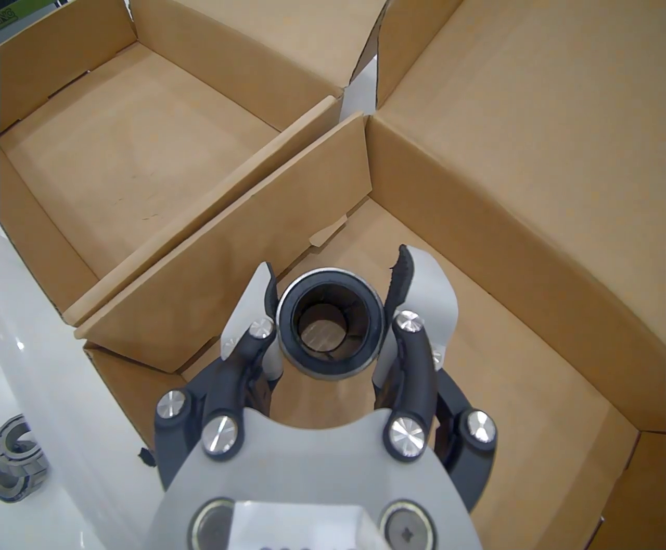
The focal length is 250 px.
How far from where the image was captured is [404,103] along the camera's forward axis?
149 millimetres

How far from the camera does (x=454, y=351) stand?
0.173 m

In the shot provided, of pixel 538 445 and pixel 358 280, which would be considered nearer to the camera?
pixel 358 280

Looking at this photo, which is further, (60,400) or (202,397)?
(60,400)

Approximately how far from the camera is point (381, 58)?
0.419ft

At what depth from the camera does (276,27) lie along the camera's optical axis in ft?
0.606

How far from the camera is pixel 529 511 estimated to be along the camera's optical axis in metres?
0.141

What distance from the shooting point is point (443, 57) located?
139 mm

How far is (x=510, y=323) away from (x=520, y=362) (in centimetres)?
2.8

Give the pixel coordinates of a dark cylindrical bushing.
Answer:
[328, 323]

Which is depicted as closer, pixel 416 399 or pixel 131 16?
pixel 416 399

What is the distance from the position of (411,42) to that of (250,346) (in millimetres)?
178

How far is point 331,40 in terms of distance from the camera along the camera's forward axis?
0.176 m

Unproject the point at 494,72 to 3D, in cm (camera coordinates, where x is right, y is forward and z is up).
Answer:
(9.6, 13.0, 10.9)

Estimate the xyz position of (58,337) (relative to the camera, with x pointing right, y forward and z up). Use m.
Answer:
(-0.200, 0.174, -0.054)

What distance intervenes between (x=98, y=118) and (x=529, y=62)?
36.5 cm

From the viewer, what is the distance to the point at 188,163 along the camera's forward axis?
221 mm

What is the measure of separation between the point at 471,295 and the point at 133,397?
22.1cm
